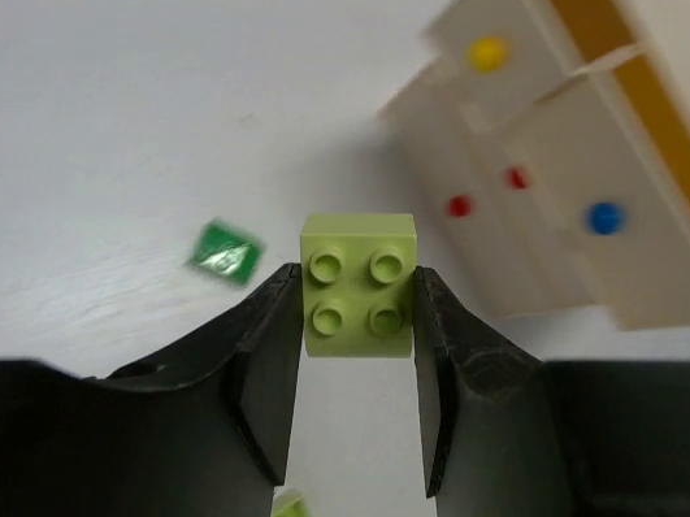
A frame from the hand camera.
Measure the width of the yellow knob at (489,52) from the image. Measure in meters. Roughly is fine.
0.02
Which is closer to the camera if you compare the pale yellow-green lego at (356,255) and the blue knob at (604,216)?
pale yellow-green lego
